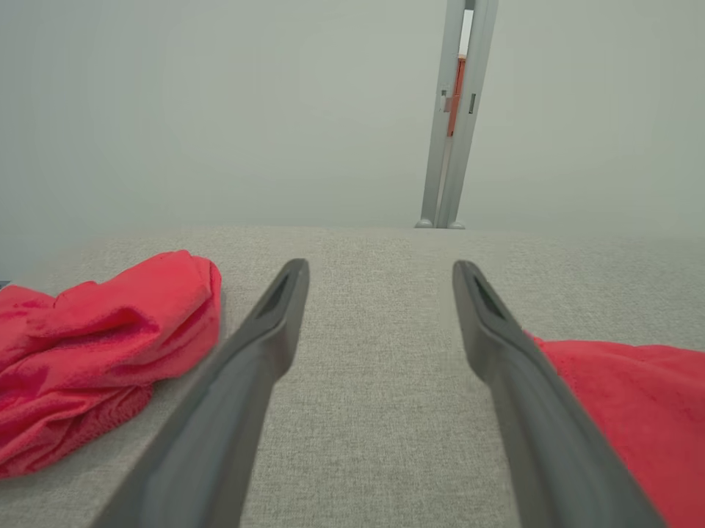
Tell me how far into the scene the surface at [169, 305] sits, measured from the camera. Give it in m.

0.207

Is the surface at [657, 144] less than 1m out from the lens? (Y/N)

Y

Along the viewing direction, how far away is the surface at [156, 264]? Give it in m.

0.255

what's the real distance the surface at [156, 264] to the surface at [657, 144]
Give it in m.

0.919

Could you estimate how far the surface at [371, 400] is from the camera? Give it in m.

0.232

